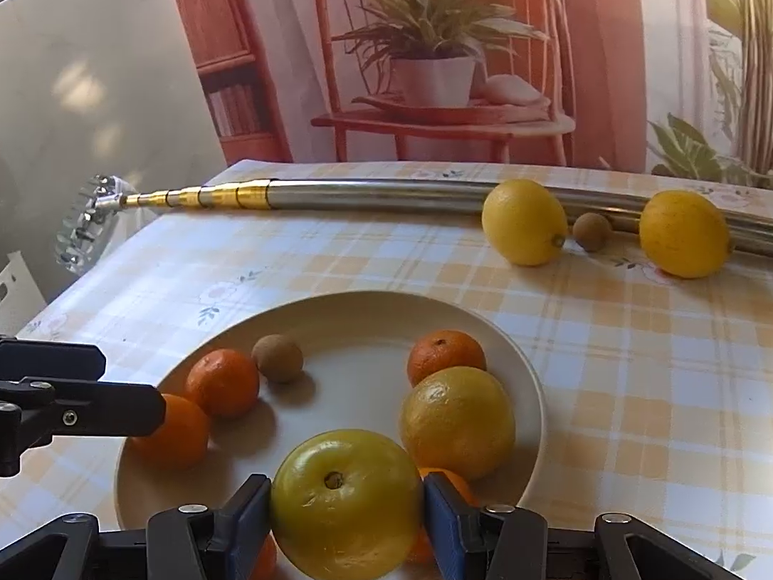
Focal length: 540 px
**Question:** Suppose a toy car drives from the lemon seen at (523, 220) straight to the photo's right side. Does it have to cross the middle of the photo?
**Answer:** No

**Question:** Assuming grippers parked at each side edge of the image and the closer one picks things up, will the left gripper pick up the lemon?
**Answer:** No

